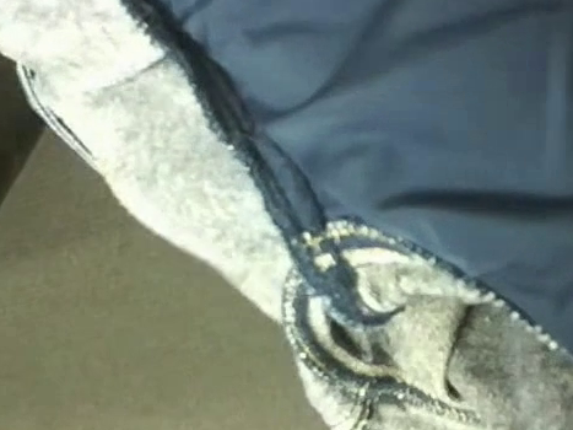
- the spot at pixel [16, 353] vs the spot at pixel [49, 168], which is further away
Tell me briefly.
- The spot at pixel [16, 353] is more distant.
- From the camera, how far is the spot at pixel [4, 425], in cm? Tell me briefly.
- Roughly 197 centimeters from the viewpoint.
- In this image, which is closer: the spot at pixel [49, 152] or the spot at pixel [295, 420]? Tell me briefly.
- The spot at pixel [49, 152] is in front.
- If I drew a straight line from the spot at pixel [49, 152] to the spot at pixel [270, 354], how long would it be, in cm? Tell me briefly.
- It's about 52 centimeters.
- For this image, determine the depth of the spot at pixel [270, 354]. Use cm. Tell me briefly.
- Around 174 centimeters.
